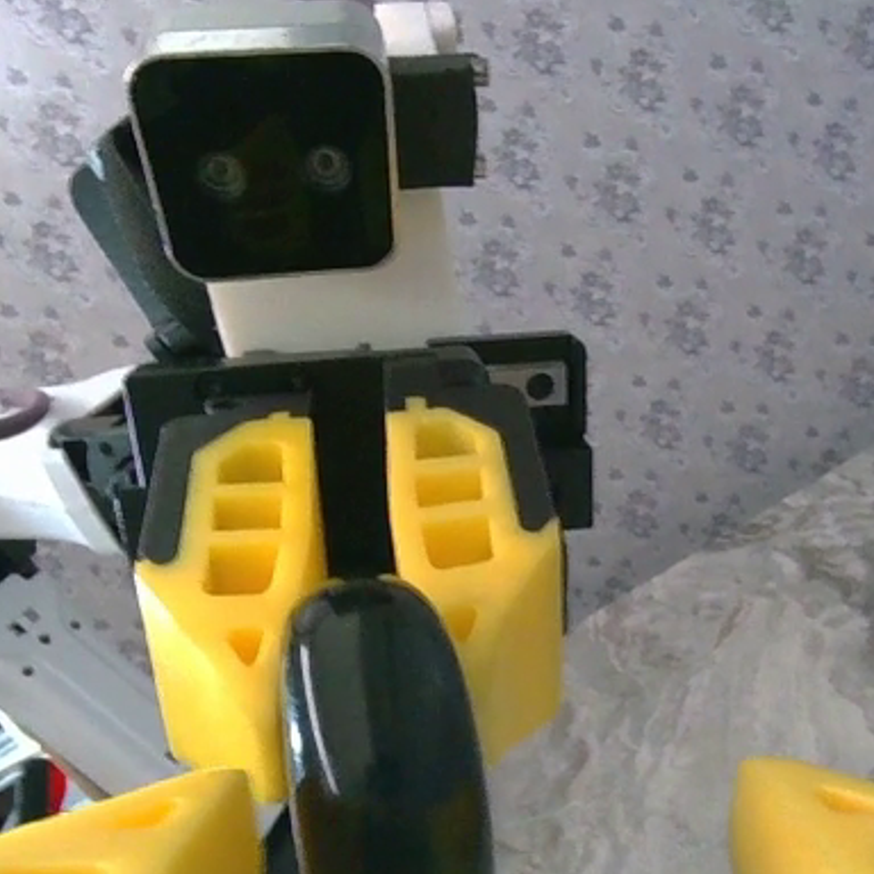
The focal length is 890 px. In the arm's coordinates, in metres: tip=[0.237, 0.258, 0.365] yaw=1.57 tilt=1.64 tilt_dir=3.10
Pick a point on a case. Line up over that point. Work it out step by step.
Case: pixel (388, 800)
Going straight down, the gripper lands at: (495, 806)
Error right in the picture: about -0.007 m
Error up in the picture: about -0.006 m
Picture right, in the arm's axes = (cos(yaw), sin(yaw)) = (cos(1.57), sin(1.57)) = (0.001, 1.000)
Picture up, in the arm's axes = (-sin(yaw), cos(yaw)) = (-1.000, 0.001)
Move = error right * picture right + error up * picture up = -0.007 * (0.001, 1.000) + (-0.006) * (-1.000, 0.001) = (0.006, -0.007) m
New position = tip + move = (0.237, 0.258) + (0.006, -0.007) = (0.243, 0.251) m
Distance to move = sqrt(0.006^2 + (-0.007)^2) = 0.009 m
Already lined up (within 0.02 m)? 0.009 < 0.02, so yes
